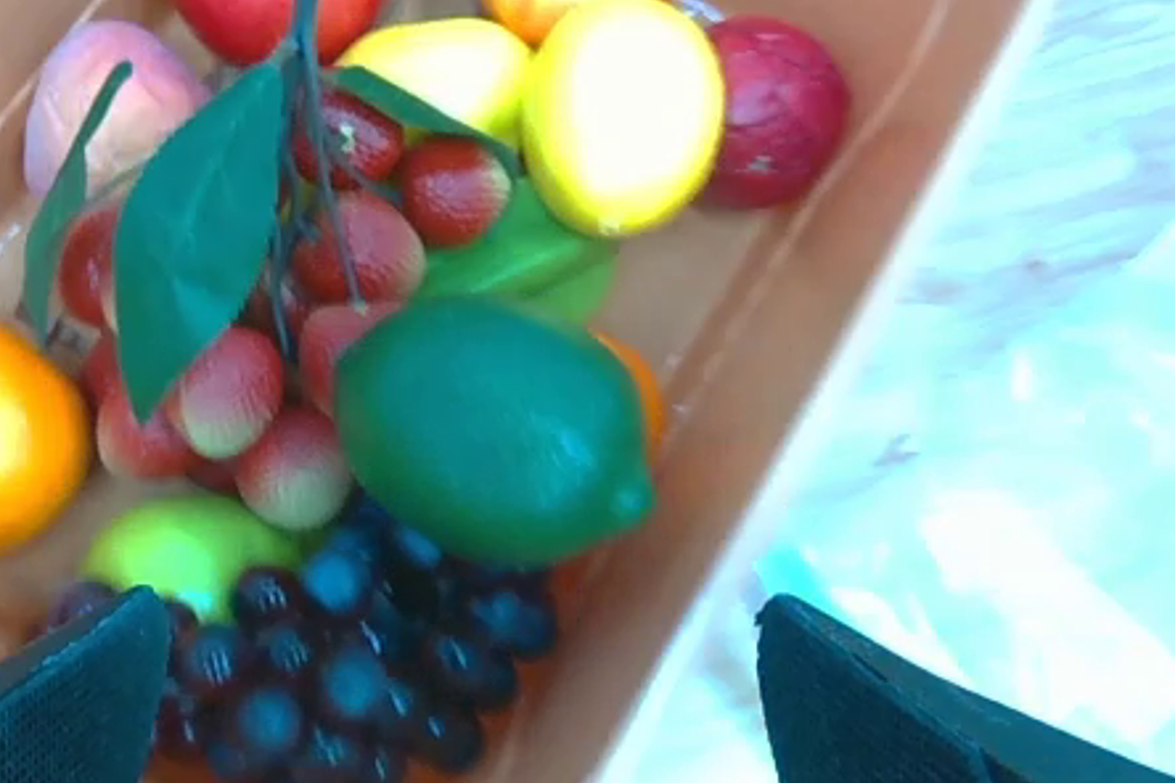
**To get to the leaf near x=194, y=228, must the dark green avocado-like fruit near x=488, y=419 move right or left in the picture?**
left

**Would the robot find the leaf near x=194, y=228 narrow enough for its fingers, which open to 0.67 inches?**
No

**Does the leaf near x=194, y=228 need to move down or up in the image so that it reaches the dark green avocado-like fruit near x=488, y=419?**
down

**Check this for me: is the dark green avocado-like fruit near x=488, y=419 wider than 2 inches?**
Yes

